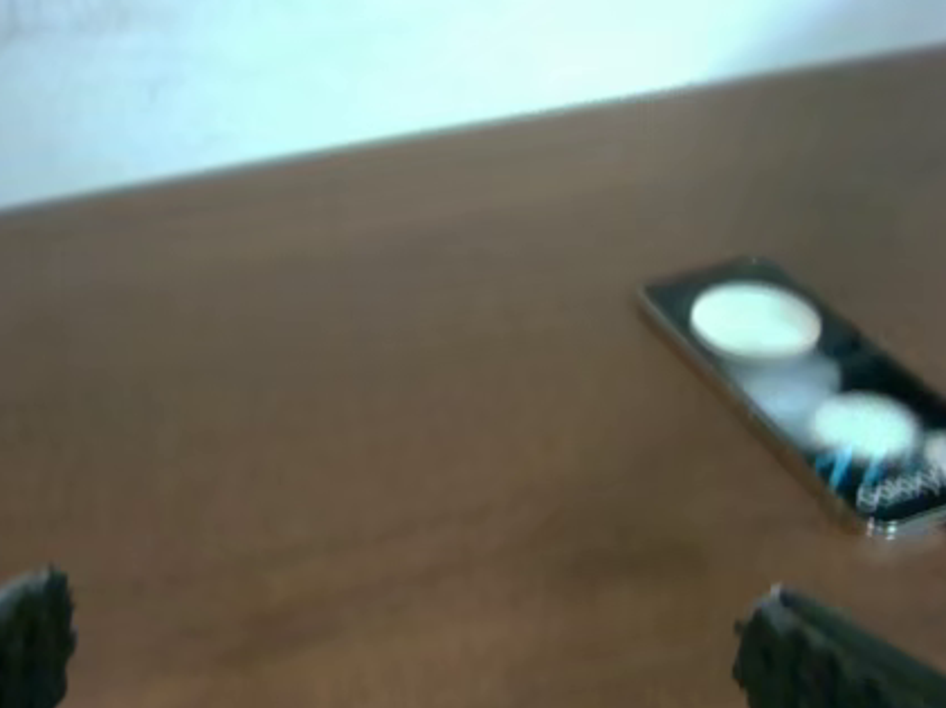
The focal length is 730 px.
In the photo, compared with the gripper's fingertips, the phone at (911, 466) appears higher.
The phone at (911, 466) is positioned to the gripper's right.
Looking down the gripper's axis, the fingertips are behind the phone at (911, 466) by 15.1 centimeters.
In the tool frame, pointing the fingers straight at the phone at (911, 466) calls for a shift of 18.0 centimeters right and 7.7 centimeters down.
